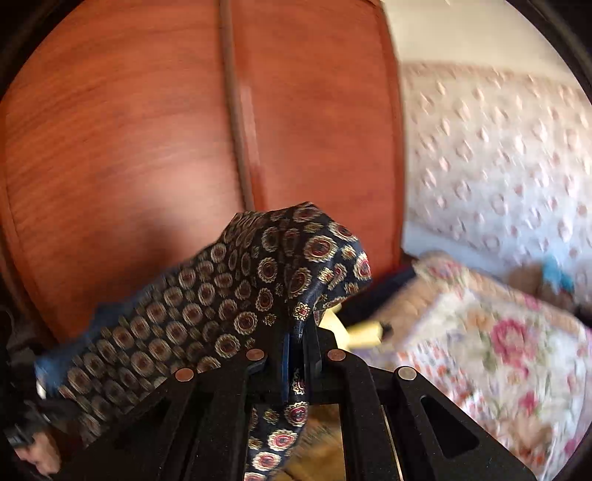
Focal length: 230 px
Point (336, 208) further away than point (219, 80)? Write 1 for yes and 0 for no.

1

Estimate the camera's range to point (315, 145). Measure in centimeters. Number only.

73.3

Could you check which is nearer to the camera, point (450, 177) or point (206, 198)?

point (206, 198)

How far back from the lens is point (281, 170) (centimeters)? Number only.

69.3

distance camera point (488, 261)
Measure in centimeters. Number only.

135.8

